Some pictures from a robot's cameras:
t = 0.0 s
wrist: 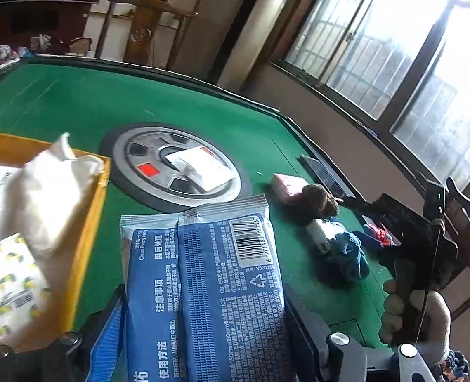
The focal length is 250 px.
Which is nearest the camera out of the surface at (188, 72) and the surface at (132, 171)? The surface at (132, 171).
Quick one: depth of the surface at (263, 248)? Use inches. About 4.4 in.
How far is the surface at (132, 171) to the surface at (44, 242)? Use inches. About 6.1 in.
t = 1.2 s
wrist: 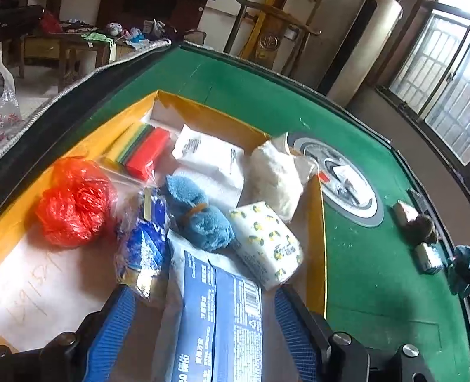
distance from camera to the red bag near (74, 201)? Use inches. About 5.7 in.
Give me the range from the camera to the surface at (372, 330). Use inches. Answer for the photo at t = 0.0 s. About 10.3 in.
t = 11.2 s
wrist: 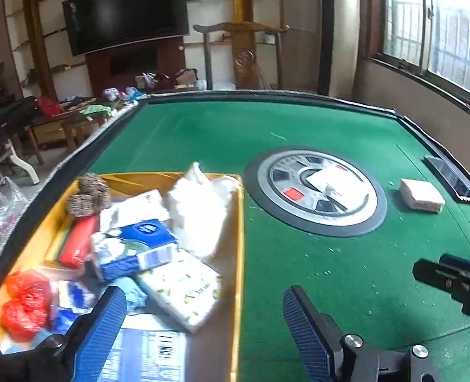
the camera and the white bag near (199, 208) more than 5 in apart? Yes.
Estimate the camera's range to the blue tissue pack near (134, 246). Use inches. About 7.4 in.
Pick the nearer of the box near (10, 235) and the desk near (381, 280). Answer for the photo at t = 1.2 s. The box.
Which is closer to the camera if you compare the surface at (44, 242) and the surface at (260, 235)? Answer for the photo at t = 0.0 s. The surface at (260, 235).
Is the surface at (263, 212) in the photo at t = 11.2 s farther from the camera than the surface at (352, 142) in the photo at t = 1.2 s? No.
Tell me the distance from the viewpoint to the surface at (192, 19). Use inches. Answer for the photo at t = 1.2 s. About 77.3 in.
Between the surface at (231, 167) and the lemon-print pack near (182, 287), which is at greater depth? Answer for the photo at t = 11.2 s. The surface at (231, 167).
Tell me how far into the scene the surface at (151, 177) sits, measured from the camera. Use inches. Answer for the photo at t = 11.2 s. About 11.9 in.
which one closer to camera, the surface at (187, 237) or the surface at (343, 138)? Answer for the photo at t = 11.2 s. The surface at (187, 237).
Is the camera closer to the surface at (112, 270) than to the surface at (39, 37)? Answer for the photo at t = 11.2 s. Yes.
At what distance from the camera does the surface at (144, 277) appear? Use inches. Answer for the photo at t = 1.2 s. About 4.9 in.
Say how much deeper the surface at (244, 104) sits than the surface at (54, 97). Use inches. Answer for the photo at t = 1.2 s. About 8.4 in.
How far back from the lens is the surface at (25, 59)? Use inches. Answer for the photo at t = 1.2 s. About 62.9 in.
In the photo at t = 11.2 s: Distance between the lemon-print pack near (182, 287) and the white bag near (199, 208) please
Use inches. About 3.4 in.
